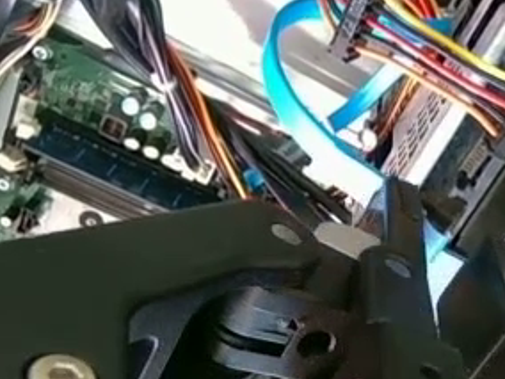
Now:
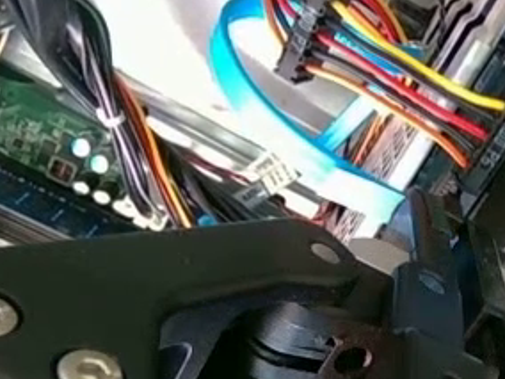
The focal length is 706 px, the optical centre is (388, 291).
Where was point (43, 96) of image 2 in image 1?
[93, 58]
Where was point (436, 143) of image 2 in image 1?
[469, 113]
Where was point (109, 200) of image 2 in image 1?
[158, 154]
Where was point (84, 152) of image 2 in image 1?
[133, 110]
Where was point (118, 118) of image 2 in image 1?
[171, 83]
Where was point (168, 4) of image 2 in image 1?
out of view
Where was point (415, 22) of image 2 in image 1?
out of view
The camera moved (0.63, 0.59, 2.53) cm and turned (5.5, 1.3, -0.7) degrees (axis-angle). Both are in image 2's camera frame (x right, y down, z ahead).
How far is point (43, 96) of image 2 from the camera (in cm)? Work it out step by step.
In image 1: (93, 58)
Lens distortion: small
Without the rotation = (93, 58) rotated by (-5.5, -1.3, 0.7) degrees = (85, 126)
Shift in x = 85 - 43 = 42 px
Pixels from centre = 85 - 388 = -303 px
Depth = (focal length × move right - pixels from centre × move ahead) / shift = (706 × 0.63 - (-303) × 2.53) / 42 = (444.78 - (-766.59)) / 42 = 1211.37 / 42 = 28.8 cm
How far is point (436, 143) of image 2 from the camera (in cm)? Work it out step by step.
In image 1: (469, 113)
Lens distortion: small
Without the rotation = (469, 113) rotated by (-5.5, -1.3, 0.7) degrees = (453, 185)
Shift in y = 185 - 143 = 42 px
Pixels from centre = 185 - 291 = -106 px
Depth = (focal length × move down - pixels from centre × move ahead) / shift = (706 × 0.59 - (-106) × 2.53) / 42 = (416.54 - (-268.18)) / 42 = 684.72 / 42 = 16.3 cm
